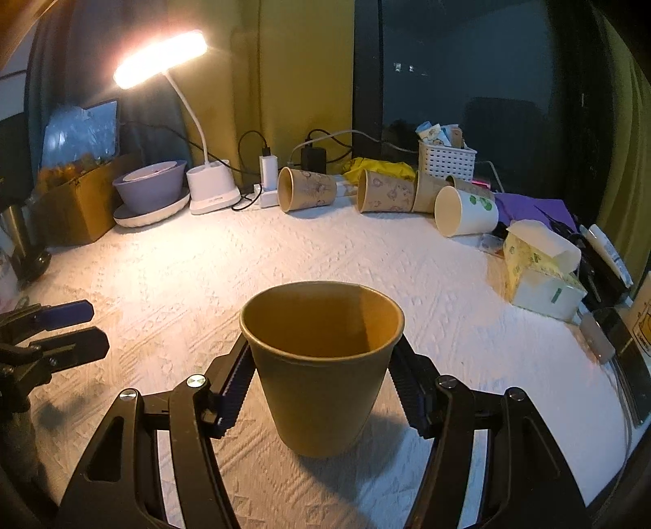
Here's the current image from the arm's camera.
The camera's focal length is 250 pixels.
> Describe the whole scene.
A plain paper cup stands upright between the black gripper's fingers on a table with a pale textured cloth. Behind it, several patterned paper cups lie on their sides near a basket, a tissue pack and some cables. A bright light shines from the left, with curtains and a dark window in the background.
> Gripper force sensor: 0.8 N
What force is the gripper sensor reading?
The gripper force sensor reads 0.8 N.
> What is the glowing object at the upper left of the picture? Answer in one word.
Lamp
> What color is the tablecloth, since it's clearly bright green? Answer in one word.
White
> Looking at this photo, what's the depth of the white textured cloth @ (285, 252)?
299 mm from the camera.
